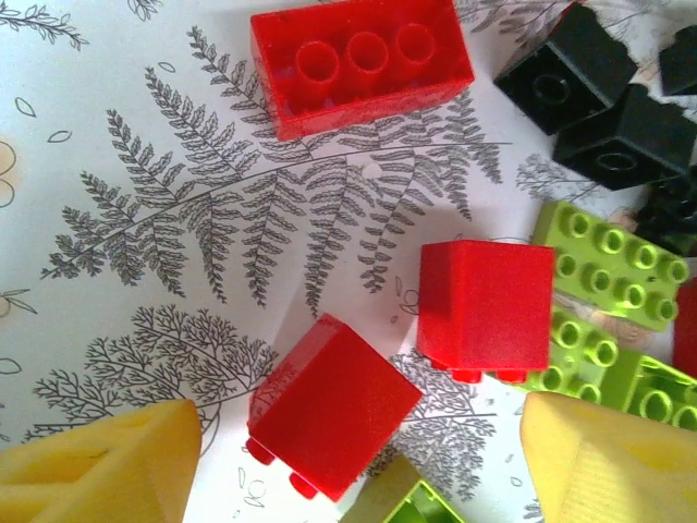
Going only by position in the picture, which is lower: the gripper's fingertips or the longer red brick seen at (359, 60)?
the gripper's fingertips
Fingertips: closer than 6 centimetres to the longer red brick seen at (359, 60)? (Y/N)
N
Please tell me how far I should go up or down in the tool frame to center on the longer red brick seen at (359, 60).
7.1 centimetres up
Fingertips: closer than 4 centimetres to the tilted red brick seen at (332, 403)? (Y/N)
Y
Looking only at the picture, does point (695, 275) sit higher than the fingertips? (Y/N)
Y
